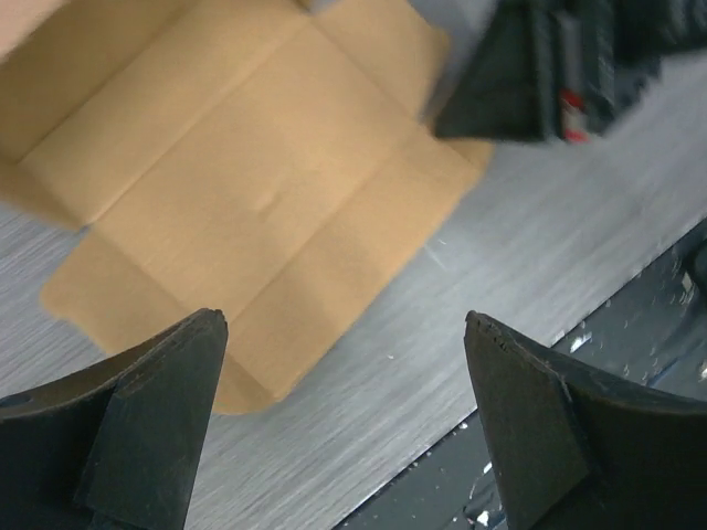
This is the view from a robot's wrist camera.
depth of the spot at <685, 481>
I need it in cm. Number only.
5.7

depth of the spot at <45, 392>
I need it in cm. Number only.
7.9

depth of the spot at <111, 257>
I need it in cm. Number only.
23.0

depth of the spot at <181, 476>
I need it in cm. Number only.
11.1

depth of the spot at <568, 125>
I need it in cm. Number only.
18.1

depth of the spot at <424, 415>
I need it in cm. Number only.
25.6

